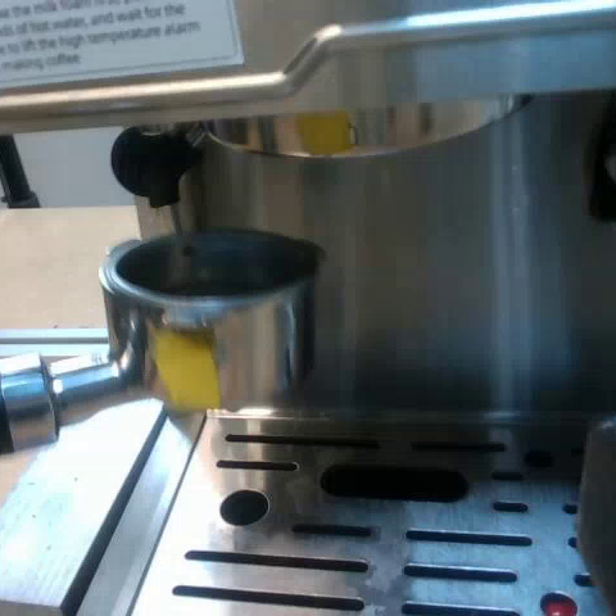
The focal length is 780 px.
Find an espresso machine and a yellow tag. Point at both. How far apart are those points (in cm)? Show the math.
Espresso machine: pixel (458, 284), depth ≈ 29.9 cm
Yellow tag: pixel (186, 366), depth ≈ 20.6 cm
Difference in the image plane ≈ 9.8 cm
Depth difference = 29.9 - 20.6 = 9.3 cm
Distance = √(difference in the image plane² + depth difference²) = √(9.8² + 9.3²) = 13.5 cm
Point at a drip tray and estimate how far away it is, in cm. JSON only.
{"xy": [381, 546], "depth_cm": 27.7}
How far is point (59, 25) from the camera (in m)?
0.163
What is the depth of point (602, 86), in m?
0.151
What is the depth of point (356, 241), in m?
0.296
